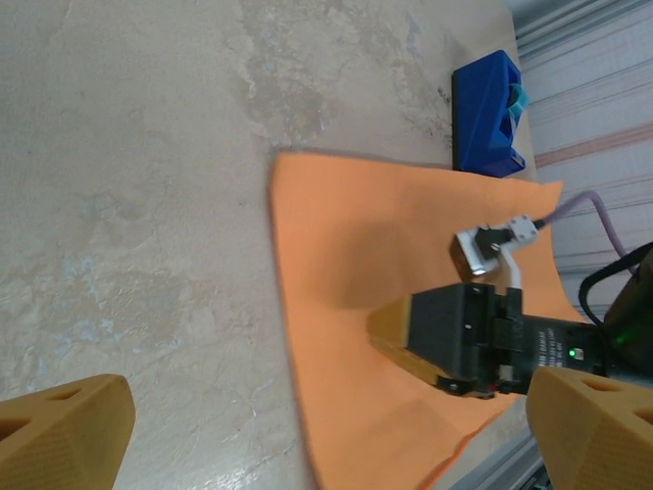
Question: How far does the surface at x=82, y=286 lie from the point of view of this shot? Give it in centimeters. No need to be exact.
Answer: ~19 cm

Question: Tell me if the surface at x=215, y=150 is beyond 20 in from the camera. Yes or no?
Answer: no

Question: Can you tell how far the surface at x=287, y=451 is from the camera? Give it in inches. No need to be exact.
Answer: ~10 in

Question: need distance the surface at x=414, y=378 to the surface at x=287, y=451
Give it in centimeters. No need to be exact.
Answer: ~15 cm

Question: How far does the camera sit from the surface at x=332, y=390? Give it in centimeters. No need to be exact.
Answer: ~30 cm

